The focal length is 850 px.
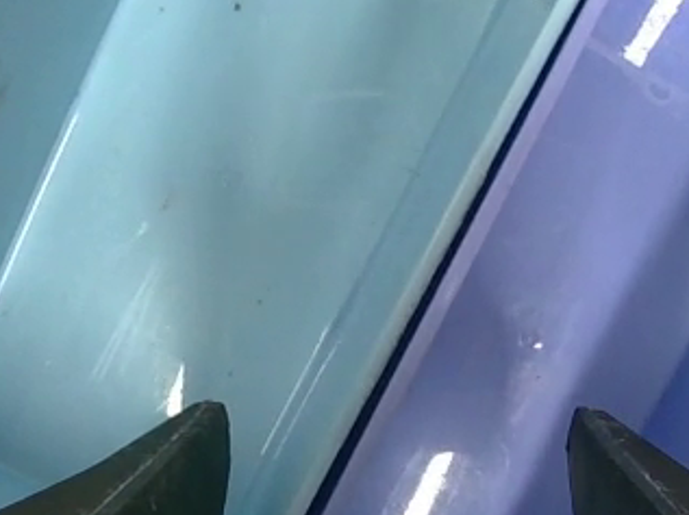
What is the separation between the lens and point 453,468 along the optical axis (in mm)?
188

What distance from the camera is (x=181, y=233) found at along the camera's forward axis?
0.18 metres

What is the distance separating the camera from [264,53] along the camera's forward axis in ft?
0.58

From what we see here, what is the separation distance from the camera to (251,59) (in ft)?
0.58

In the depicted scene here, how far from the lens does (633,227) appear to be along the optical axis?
0.595ft

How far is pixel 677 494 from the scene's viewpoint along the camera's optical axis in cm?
9.6

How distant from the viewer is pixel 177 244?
0.18m

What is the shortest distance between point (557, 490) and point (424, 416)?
0.04 meters

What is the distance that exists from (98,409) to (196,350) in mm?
25

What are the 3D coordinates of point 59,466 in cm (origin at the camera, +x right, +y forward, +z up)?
(-6.2, 18.8, -4.6)

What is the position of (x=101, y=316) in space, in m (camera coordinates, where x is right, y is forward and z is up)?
(-0.051, 0.185, -0.013)

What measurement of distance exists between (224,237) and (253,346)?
2.4cm

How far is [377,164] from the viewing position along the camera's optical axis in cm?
18.0

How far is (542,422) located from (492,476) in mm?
17

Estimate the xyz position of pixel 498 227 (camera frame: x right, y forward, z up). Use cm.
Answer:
(3.3, 18.2, 0.6)

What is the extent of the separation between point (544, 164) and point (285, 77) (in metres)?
0.06

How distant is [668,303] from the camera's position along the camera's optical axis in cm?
18.2

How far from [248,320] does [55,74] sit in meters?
0.06
